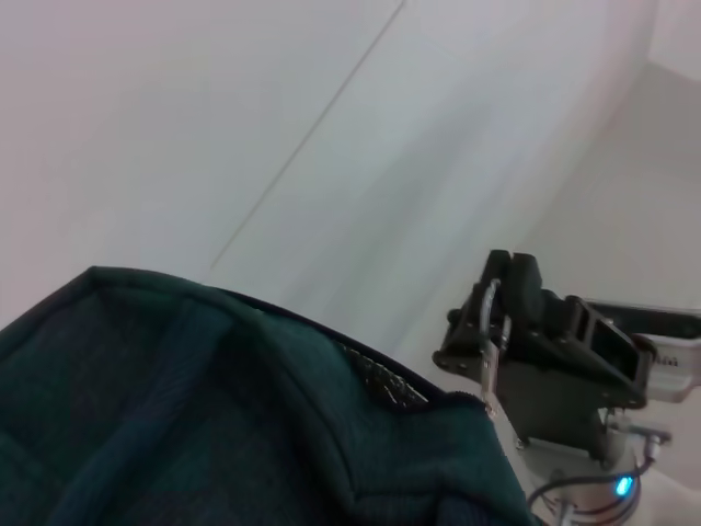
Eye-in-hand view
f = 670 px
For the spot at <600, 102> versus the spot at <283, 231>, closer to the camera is the spot at <283, 231>.
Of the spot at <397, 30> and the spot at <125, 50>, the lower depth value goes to the spot at <125, 50>.
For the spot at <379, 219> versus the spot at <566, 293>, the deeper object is the spot at <566, 293>.
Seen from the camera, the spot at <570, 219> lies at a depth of sixty-six inches.
